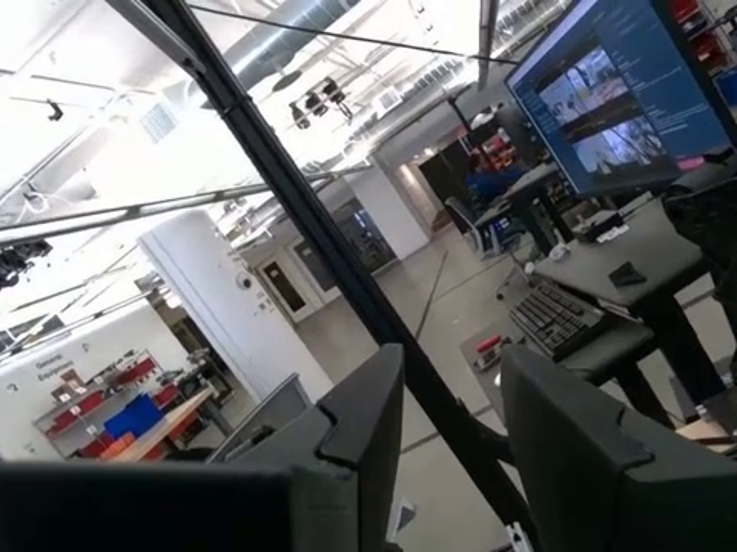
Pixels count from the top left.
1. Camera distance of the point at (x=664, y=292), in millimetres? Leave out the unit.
923
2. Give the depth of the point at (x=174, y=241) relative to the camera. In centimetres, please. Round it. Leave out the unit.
418
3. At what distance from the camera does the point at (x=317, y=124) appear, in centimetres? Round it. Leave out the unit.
497
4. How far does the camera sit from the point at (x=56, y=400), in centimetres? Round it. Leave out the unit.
502
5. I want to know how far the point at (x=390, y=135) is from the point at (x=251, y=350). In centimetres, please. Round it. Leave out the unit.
255
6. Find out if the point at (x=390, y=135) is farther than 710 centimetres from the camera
No.
